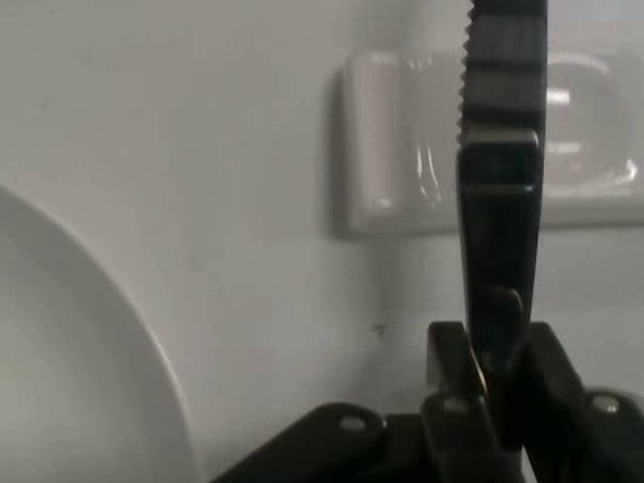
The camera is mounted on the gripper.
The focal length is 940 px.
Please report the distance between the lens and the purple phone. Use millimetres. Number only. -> No purple phone in view
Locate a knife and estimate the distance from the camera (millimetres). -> (505, 80), 151mm
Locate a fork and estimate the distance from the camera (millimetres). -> Fork not visible
